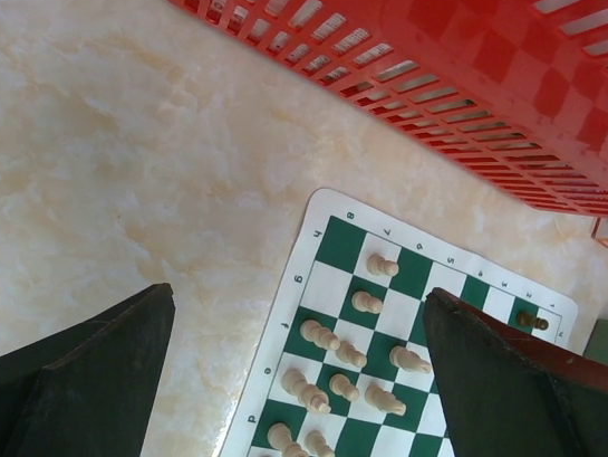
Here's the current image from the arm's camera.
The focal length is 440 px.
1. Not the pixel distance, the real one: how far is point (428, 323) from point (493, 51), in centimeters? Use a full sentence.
The distance from point (428, 323) to point (493, 51) is 13.7 centimetres.
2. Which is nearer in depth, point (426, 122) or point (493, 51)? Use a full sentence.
Of point (426, 122) and point (493, 51), the camera is closer to point (493, 51).
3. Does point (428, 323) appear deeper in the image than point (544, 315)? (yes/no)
No
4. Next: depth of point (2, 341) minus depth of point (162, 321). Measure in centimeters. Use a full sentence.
From the viewpoint, point (2, 341) is farther than point (162, 321) by approximately 11.7 centimetres.
